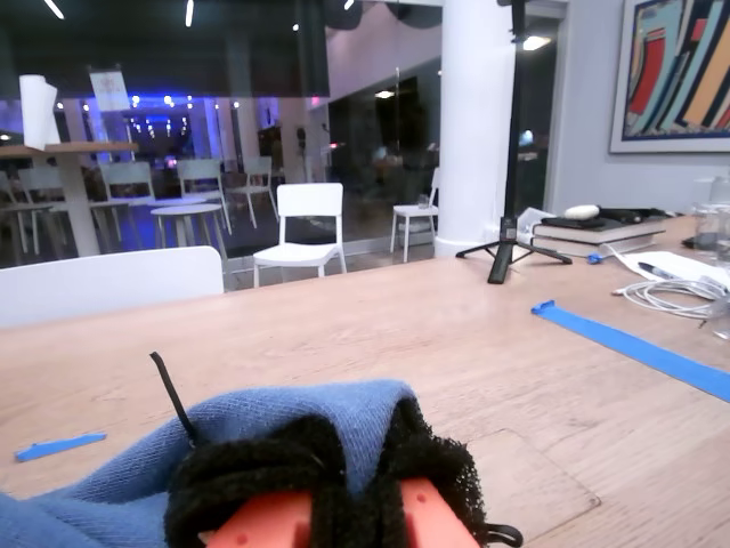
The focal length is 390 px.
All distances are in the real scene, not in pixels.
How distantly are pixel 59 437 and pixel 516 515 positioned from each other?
0.337 meters

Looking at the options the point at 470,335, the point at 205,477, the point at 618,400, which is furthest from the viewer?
the point at 470,335

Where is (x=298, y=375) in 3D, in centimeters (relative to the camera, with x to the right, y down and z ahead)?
(-3.4, 9.9, 37.8)

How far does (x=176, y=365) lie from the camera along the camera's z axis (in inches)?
16.40

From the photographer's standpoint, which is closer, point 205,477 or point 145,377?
point 205,477

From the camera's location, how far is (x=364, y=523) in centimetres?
7.3

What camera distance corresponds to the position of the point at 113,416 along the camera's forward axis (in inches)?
13.20

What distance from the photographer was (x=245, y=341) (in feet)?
1.510

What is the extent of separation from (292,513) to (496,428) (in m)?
0.257

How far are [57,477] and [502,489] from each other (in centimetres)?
29.7

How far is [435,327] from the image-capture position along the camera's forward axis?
18.17 inches

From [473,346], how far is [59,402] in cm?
40.9

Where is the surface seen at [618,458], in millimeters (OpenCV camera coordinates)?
(186, 120, 250)

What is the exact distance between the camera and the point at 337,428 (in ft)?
0.286

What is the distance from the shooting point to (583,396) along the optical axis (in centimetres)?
31.6

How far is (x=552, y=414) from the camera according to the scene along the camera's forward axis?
0.296 meters

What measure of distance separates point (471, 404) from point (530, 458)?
6.3 cm

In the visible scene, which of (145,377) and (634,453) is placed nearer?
(634,453)

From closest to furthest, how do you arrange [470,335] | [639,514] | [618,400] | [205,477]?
[205,477] → [639,514] → [618,400] → [470,335]

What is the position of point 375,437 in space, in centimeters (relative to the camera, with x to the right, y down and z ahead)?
(1.0, 3.7, 8.8)

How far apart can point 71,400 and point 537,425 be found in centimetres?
40.5

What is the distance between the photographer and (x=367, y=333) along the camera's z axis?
1.507 ft

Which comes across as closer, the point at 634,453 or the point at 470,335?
the point at 634,453
